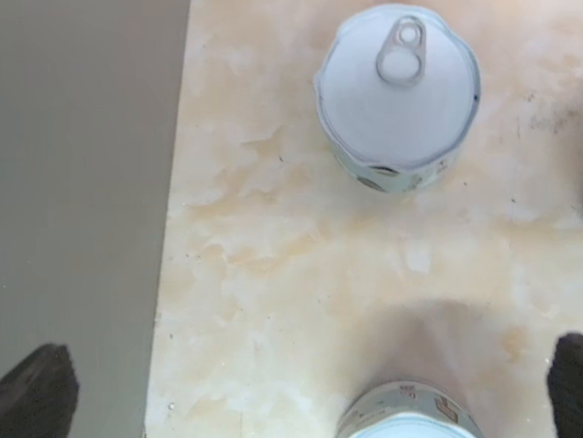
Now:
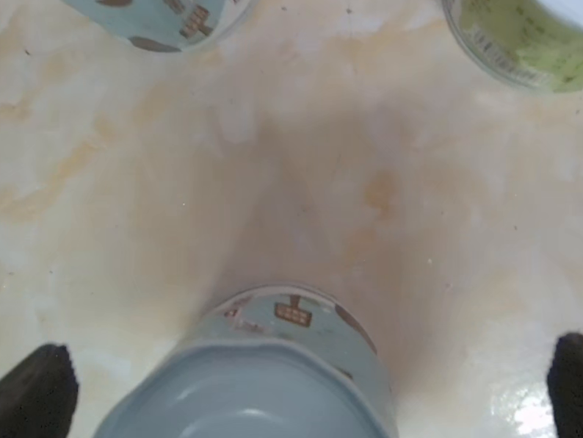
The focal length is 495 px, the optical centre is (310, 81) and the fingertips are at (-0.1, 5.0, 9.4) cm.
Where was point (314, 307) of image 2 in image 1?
[457, 410]
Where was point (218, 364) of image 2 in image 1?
[419, 428]
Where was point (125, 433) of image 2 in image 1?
out of view
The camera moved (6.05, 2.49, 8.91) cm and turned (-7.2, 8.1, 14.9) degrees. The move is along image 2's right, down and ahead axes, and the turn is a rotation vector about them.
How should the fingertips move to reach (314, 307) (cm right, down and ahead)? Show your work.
In image 1: (457, 410)
Lens distortion: small
Corrected for the turn = (457, 410) rotated by (7.2, -8.1, -14.9) degrees = (440, 283)
Parallax in x = 440 − 314 = 126 px
Pixels from centre = 440 − 310 = 130 px
Depth = (focal length × move right − pixels from centre × move ahead) / parallax = (495 × 6.05 − 130 × 8.91) / 126 = (2994.75 − 1158.3) / 126 = 1836.45 / 126 = 14.6 cm
Right of the camera ≈ 0.1 cm
Down from the camera ≈ 6.2 cm
Offset = (right, down, depth) − fingertips = (0.1, 6.2, 14.6) − (-0.1, 5.0, 9.4) = (0.2, 1.2, 5.2) cm
Would the fingertips close on that exact spot? no
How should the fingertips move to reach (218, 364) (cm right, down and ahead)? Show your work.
In image 1: (419, 428)
Lens distortion: small
Corrected for the turn = (419, 428) rotated by (7.2, -8.1, -14.9) degrees = (412, 308)
Parallax in x = 412 − 218 = 194 px
Pixels from centre = 412 − 310 = 102 px
Depth = (focal length × move right − pixels from centre × move ahead) / parallax = (495 × 6.05 − 102 × 8.91) / 194 = (2994.75 − 908.82) / 194 = 2085.93 / 194 = 10.8 cm
Right of the camera ≈ -2.0 cm
Down from the camera ≈ 5.8 cm
Offset = (right, down, depth) − fingertips = (-2.0, 5.8, 10.8) − (-0.1, 5.0, 9.4) = (-1.9, 0.8, 1.4) cm
Would the fingertips close on that exact spot? maybe
